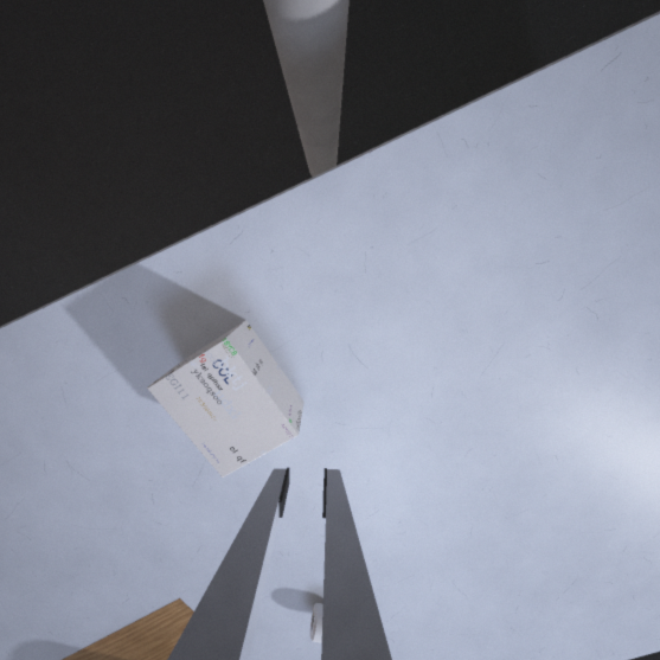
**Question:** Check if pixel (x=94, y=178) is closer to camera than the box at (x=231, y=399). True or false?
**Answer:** false

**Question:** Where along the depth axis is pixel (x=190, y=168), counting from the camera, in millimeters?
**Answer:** 1007 mm

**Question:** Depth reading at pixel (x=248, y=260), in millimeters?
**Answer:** 254 mm

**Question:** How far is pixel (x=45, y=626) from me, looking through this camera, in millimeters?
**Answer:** 361 mm

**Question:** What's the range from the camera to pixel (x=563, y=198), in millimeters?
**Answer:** 242 mm

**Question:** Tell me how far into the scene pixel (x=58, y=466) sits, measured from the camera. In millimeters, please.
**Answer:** 305 mm

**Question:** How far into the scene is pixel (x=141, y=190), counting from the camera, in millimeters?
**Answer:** 1024 mm

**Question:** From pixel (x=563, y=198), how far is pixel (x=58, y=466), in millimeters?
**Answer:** 514 mm

